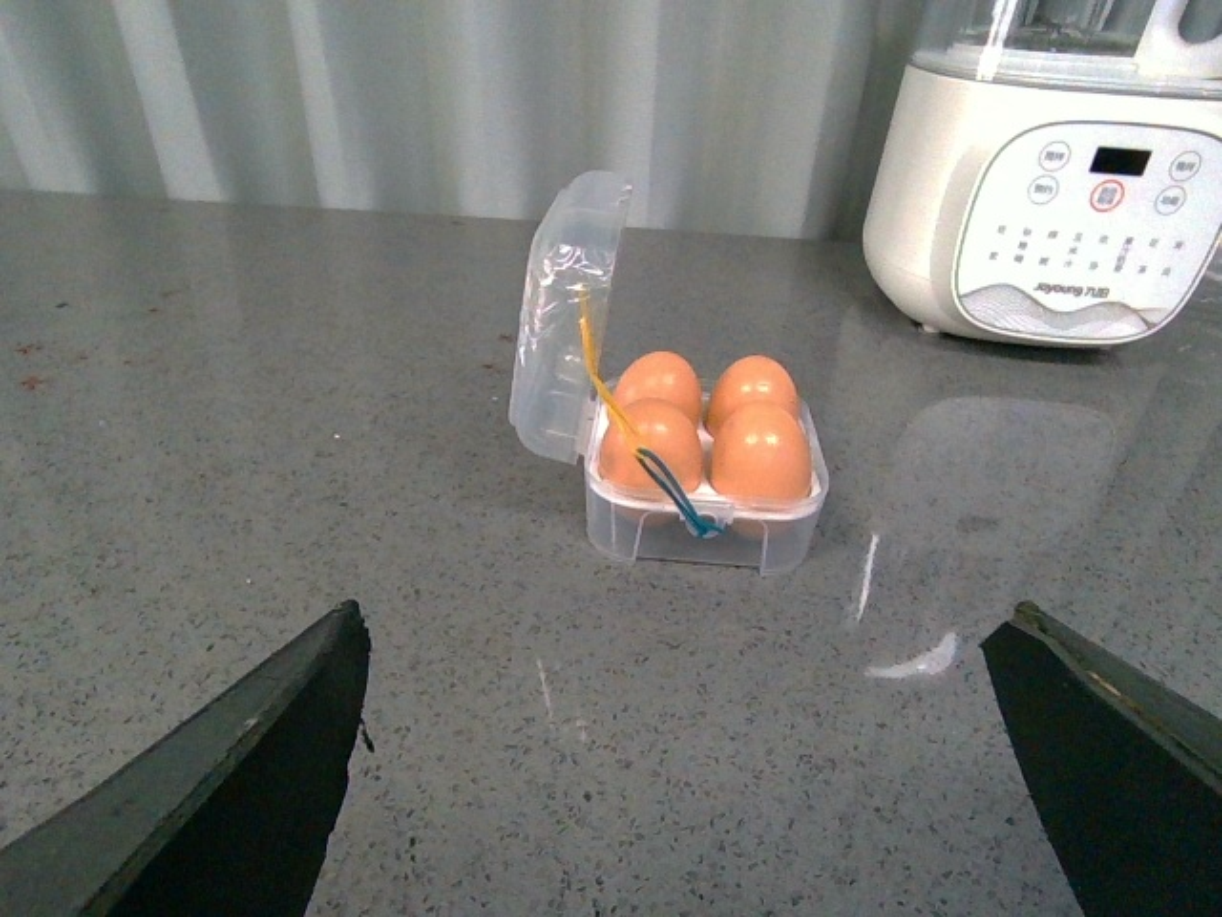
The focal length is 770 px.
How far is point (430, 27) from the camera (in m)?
0.68
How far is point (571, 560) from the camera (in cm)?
32.1
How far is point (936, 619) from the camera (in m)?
0.30
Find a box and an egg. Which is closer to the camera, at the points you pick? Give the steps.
Box: at (558, 415), depth ≈ 29.5 cm
Egg: at (757, 377), depth ≈ 33.8 cm
Depths: 29.5 < 33.8
Closer to the camera: box
